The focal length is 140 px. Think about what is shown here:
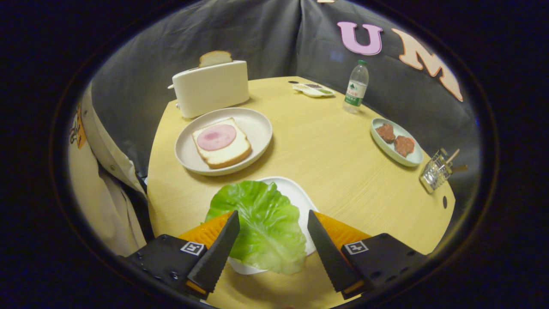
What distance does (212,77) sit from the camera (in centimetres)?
27.6

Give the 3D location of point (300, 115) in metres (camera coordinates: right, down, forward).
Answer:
(0.064, -0.151, 0.390)

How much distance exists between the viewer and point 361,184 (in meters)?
0.236

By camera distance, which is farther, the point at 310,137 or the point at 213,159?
the point at 310,137

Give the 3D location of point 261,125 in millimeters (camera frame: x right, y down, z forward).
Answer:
(-39, -92, 311)

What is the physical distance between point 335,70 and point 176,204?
924 millimetres

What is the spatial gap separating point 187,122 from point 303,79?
70.3cm

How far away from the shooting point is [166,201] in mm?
186

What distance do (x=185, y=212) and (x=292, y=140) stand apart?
0.274m

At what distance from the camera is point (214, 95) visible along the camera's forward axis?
32.5 cm

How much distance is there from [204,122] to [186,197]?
0.691 feet

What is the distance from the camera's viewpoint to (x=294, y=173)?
254mm

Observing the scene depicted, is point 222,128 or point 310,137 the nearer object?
point 222,128

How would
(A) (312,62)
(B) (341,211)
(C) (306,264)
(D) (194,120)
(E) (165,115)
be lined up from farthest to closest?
(A) (312,62), (E) (165,115), (D) (194,120), (B) (341,211), (C) (306,264)

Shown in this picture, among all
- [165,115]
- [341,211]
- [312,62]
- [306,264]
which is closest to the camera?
[306,264]

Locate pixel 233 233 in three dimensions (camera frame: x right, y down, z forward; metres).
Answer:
(-0.044, 0.083, 0.116)

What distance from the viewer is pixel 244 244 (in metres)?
0.134

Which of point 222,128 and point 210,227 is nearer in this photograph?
point 210,227

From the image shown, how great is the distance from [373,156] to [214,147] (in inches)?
13.92

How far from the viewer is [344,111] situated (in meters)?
0.428

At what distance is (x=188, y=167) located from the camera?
203 millimetres

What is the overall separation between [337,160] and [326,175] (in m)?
0.053

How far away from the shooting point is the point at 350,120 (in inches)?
15.25
